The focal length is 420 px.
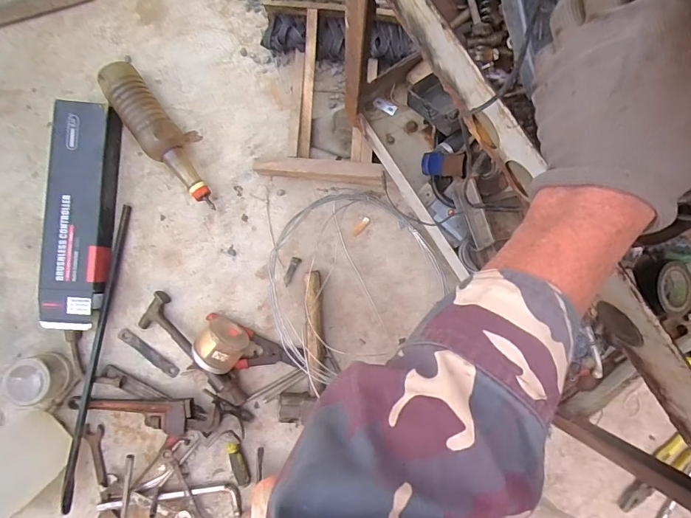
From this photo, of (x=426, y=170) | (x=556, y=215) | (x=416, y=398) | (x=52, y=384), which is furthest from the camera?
(x=52, y=384)

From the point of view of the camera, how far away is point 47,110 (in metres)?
0.768

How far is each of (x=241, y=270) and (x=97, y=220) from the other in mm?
265

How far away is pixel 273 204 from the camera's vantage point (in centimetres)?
80.6

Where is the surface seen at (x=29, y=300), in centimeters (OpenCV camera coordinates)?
(-57.4, 7.6, 75.5)

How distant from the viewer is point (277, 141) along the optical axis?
2.645 ft

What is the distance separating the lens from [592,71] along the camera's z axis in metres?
0.227

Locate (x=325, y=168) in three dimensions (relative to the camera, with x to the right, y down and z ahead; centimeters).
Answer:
(-3.6, -16.2, 74.4)

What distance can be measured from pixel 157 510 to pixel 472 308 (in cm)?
79.2

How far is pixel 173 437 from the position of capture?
769mm

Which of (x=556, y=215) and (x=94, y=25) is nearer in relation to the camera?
(x=556, y=215)

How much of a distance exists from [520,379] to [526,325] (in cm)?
2.5

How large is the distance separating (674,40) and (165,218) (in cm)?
77.4

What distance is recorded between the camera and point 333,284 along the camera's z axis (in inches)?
31.83

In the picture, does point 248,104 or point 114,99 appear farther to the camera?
point 248,104

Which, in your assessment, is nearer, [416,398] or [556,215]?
[416,398]

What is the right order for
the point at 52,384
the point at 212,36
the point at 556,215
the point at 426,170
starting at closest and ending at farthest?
the point at 556,215 < the point at 426,170 < the point at 52,384 < the point at 212,36

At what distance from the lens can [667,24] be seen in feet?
0.675

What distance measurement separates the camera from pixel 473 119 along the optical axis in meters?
0.377

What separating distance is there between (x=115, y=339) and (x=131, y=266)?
0.450 ft

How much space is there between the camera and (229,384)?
0.760 meters

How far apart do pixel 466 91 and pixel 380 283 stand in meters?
0.518

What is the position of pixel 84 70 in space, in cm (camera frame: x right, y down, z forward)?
(-48.4, -35.0, 77.1)
